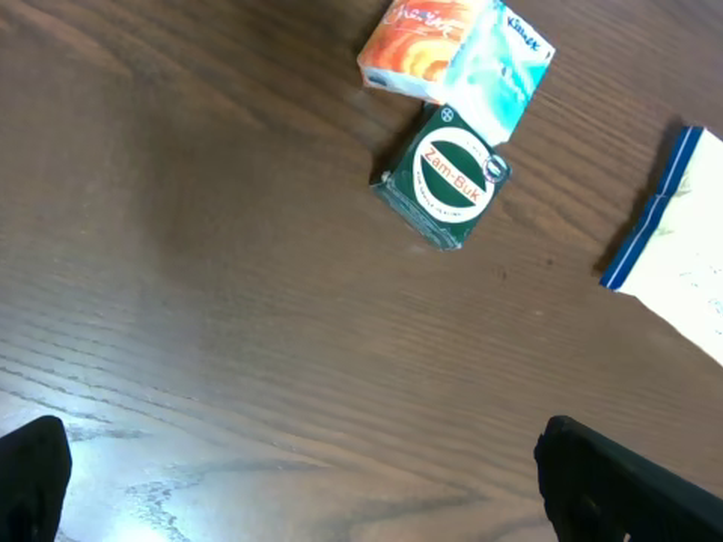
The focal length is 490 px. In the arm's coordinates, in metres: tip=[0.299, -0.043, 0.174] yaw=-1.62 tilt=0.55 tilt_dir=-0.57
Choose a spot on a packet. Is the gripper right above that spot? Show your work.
Packet: pixel (695, 264)
Where the gripper would land: (200, 338)
Gap right in the image ≈ 0.359 m
Gap up in the image ≈ 0.046 m
Image right, in the arm's axes = (cos(yaw), sin(yaw)) = (cos(-1.62), sin(-1.62)) = (-0.049, -0.999)
Image up, in the arm's axes = (-sin(yaw), cos(yaw)) = (0.999, -0.049)
Move = gap right * image right + gap up * image up = 0.359 * (-0.049, -0.999) + 0.046 * (0.999, -0.049) = (0.028, -0.361) m
New position = tip + move = (0.299, -0.043) + (0.028, -0.361) = (0.327, -0.404) m
Length of the move = sqrt(0.028^2 + (-0.361)^2) = 0.362 m
Lined up (within 0.02 m)? 0.362 >= 0.02, so no
